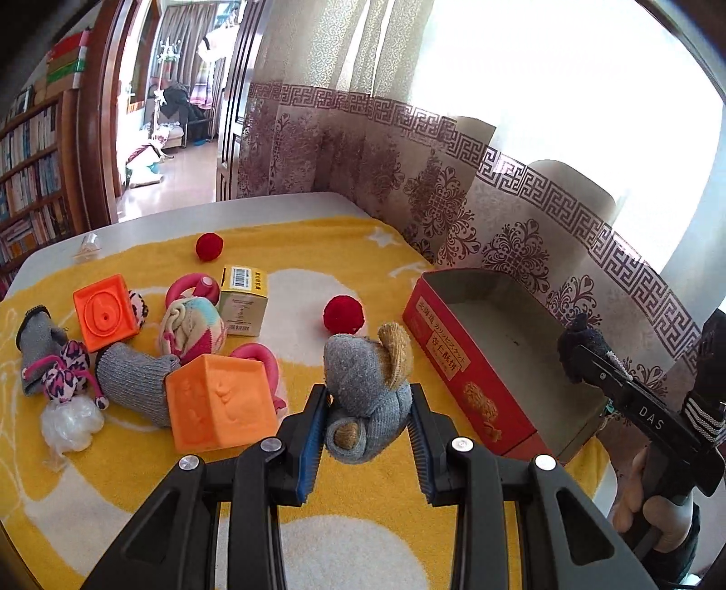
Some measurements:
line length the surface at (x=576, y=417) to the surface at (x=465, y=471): 317 mm
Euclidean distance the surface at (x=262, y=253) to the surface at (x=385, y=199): 277 mm
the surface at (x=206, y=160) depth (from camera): 2616 mm
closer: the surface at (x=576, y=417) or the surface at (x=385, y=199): the surface at (x=576, y=417)
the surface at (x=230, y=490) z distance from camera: 62 mm
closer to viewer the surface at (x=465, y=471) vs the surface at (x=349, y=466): the surface at (x=465, y=471)
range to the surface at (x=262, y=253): 363 mm
